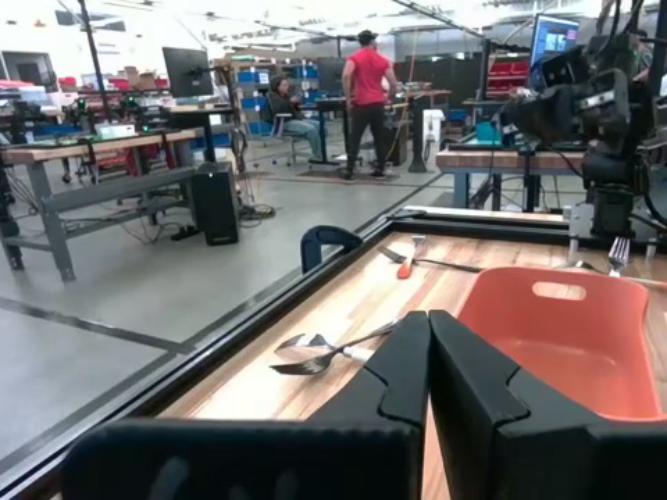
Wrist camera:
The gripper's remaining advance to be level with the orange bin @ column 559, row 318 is 29 centimeters.
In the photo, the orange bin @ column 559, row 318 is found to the right of the gripper.
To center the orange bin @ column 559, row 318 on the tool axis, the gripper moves 15 centimeters to the right and 15 centimeters down.
